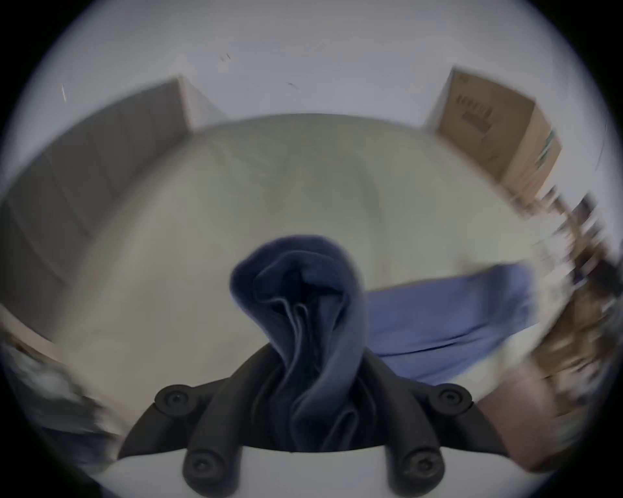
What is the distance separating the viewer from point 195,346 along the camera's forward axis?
181mm

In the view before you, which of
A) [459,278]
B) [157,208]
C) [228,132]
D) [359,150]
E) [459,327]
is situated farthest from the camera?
[228,132]

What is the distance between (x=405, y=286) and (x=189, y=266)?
333 mm

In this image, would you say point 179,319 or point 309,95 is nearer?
point 179,319

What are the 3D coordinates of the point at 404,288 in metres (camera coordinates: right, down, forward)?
(0.132, 0.055, 0.240)

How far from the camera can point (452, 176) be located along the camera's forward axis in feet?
1.626

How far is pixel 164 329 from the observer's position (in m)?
0.186

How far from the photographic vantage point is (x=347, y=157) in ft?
1.582

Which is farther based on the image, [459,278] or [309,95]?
[309,95]

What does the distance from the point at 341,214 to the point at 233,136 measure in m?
0.640

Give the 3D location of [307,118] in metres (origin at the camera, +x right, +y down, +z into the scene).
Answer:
(-0.024, -0.668, 0.784)

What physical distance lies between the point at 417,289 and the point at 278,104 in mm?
1039

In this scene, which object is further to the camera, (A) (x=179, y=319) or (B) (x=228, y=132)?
(B) (x=228, y=132)

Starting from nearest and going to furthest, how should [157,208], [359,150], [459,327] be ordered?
[459,327]
[157,208]
[359,150]

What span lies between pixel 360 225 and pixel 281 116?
89.0 centimetres

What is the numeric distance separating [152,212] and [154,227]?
71 millimetres

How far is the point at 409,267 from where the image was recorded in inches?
10.50

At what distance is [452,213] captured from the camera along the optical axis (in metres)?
0.361

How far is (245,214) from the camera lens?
0.323 metres

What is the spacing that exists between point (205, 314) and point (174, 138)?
894 millimetres

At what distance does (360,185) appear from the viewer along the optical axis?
0.389 m

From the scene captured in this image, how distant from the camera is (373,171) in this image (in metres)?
0.436

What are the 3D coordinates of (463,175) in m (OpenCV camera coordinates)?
(0.596, -0.292, 0.526)
